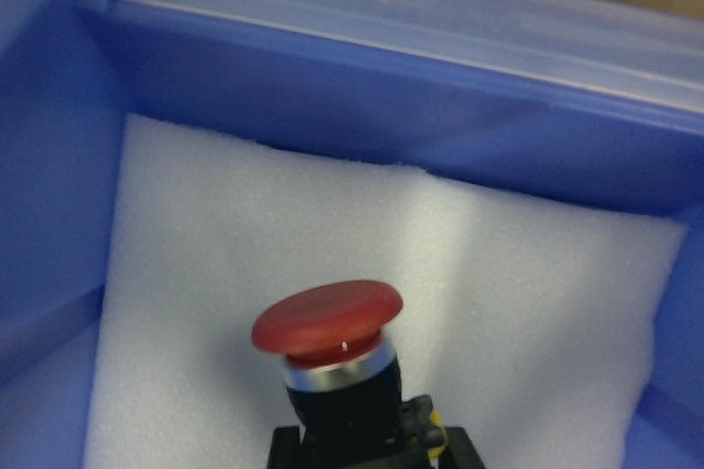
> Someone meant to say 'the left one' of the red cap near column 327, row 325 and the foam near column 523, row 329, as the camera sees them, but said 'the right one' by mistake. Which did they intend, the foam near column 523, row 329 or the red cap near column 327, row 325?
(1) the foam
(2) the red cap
2
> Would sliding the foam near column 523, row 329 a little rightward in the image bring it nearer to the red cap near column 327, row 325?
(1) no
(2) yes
1
